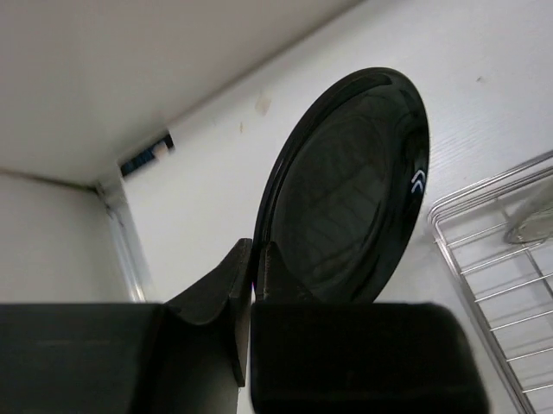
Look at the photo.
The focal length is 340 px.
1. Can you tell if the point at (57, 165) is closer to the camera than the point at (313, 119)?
nope
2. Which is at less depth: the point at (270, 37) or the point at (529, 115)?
the point at (529, 115)
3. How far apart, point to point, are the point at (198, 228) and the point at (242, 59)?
24.2 cm
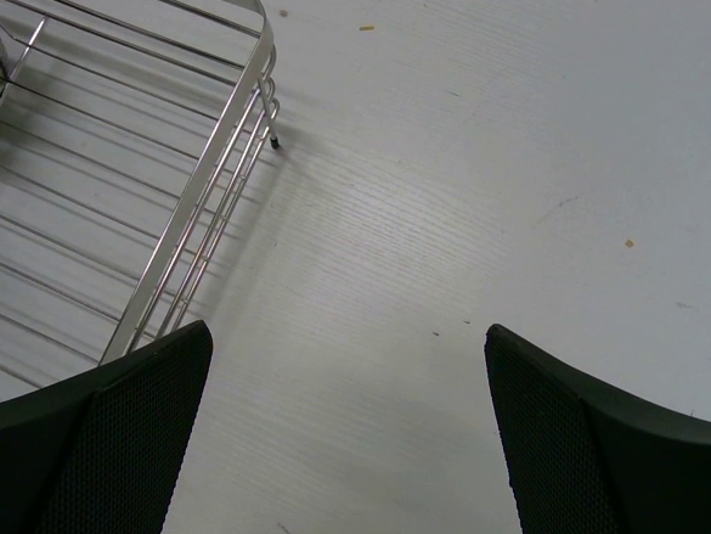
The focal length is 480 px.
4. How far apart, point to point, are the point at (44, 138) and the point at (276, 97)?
18.3 cm
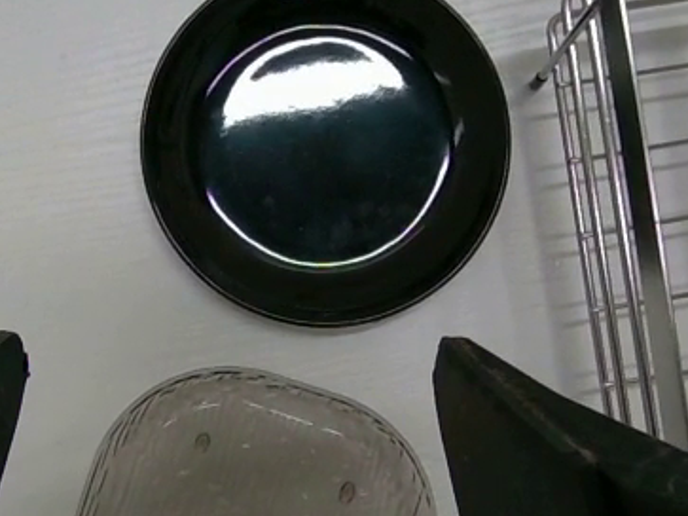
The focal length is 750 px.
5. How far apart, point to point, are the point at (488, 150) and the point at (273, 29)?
10.1 cm
